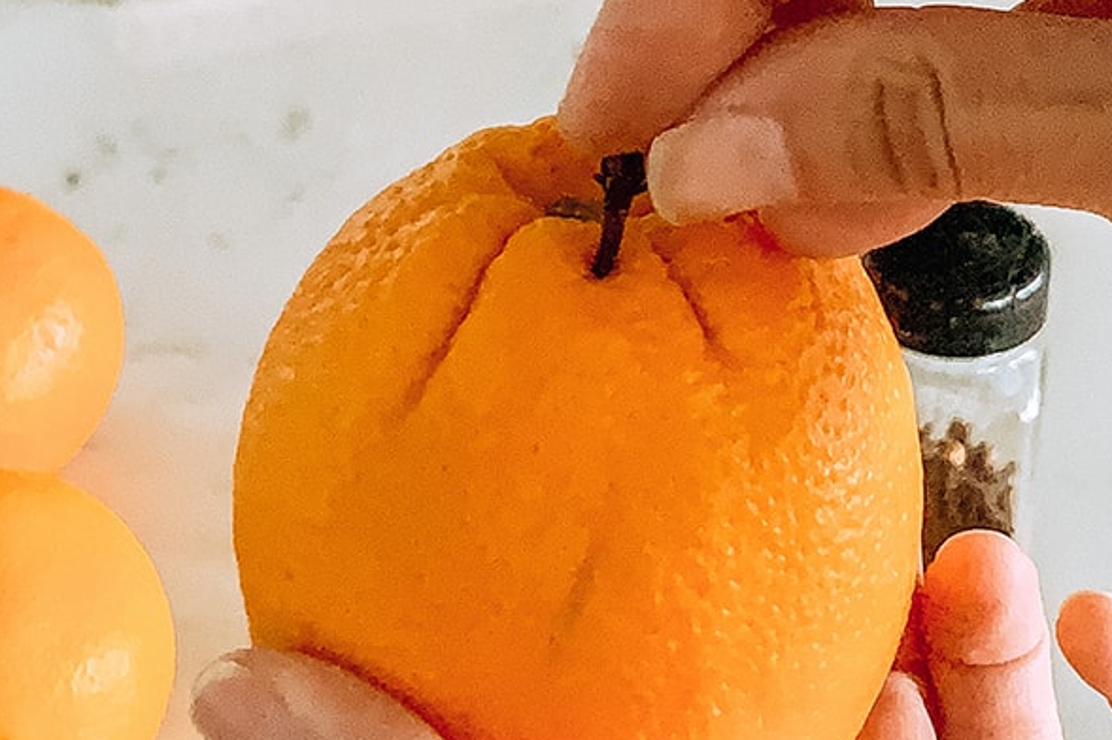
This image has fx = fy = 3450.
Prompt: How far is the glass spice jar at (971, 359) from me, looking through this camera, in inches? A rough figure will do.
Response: 29 in

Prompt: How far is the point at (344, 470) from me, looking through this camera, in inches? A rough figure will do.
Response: 26 in

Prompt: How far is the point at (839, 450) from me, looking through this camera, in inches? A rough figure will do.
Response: 26 in

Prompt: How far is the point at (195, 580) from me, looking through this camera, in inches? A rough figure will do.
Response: 31 in

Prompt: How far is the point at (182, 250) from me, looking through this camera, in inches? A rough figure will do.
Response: 34 in

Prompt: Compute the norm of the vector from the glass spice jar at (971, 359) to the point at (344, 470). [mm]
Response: 162 mm

